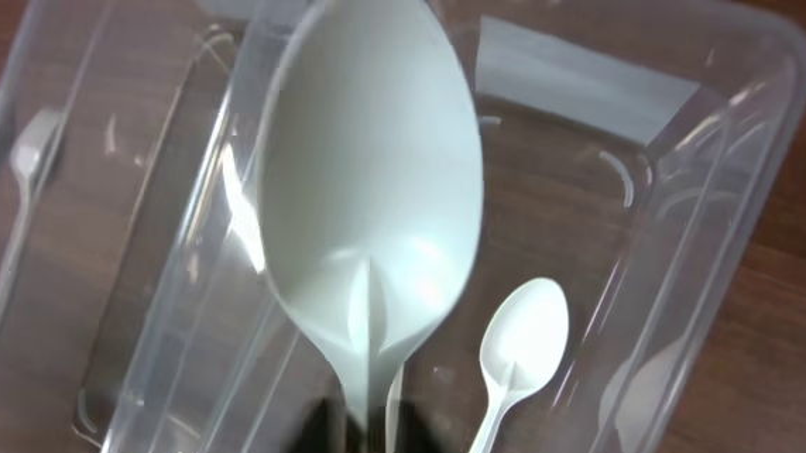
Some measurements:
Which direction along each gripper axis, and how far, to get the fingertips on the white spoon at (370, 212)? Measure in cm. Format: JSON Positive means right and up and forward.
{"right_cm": 0.1, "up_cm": 4.3, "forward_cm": 0.8}

